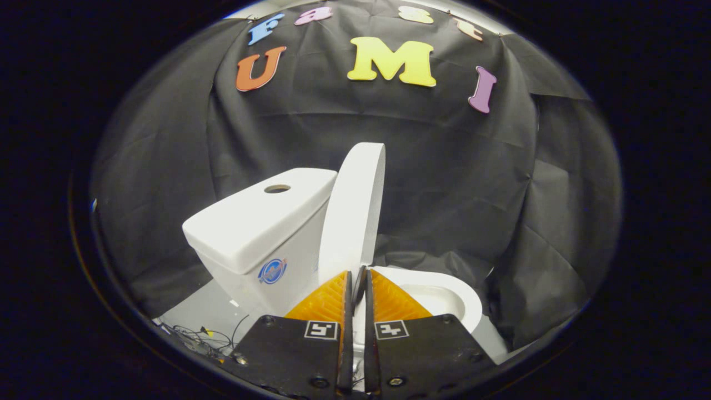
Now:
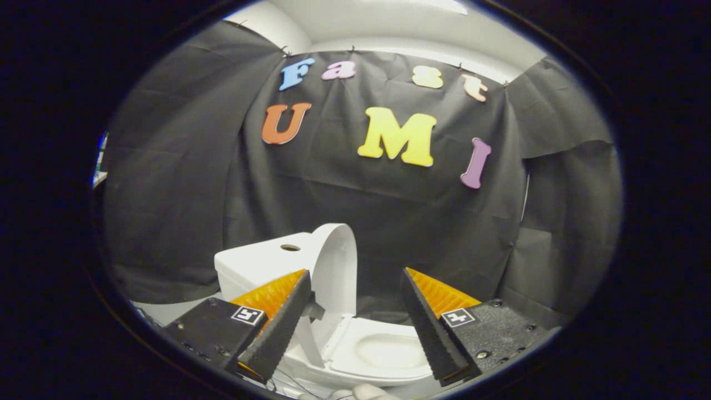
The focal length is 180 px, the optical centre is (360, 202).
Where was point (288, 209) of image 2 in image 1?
[277, 149]
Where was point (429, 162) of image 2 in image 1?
[431, 83]
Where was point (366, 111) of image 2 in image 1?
[351, 41]
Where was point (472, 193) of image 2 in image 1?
[482, 118]
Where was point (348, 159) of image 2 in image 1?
[337, 85]
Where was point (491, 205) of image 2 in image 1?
[503, 131]
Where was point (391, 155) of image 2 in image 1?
[387, 76]
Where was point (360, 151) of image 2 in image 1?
[350, 75]
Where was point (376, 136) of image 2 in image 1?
[367, 60]
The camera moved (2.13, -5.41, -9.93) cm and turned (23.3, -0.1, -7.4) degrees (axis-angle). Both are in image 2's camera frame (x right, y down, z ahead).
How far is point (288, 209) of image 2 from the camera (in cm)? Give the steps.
Match in image 1: (277, 149)
Lens distortion: too large to triangulate
Estimated depth ≈ 104.8 cm
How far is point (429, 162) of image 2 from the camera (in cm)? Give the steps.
Match in image 1: (431, 83)
Lens distortion: too large to triangulate
Estimated depth ≈ 87.7 cm
